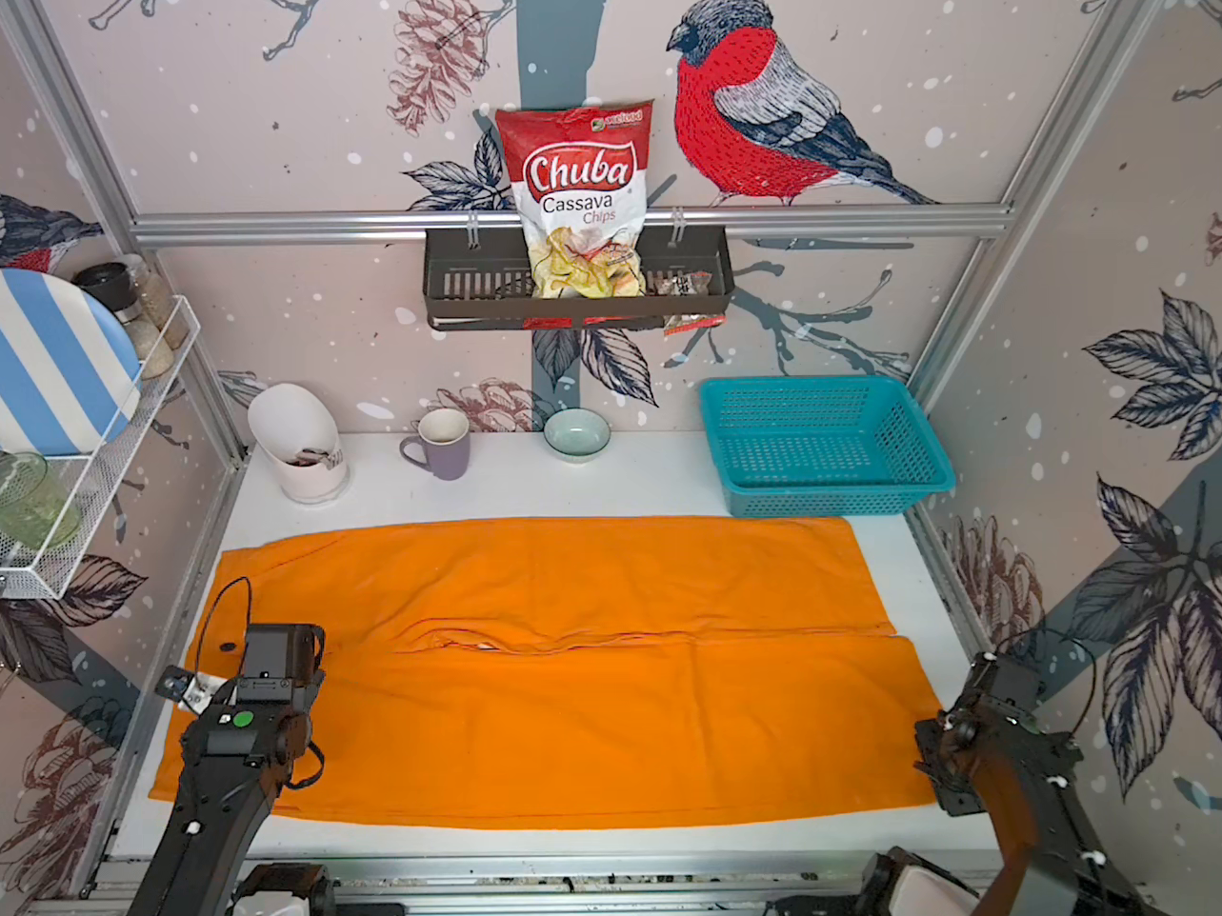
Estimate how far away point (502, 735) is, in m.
0.901
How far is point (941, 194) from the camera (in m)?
0.949
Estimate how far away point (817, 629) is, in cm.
98.8
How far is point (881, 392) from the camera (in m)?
1.188
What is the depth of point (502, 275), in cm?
96.4
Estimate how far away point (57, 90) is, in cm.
79.7
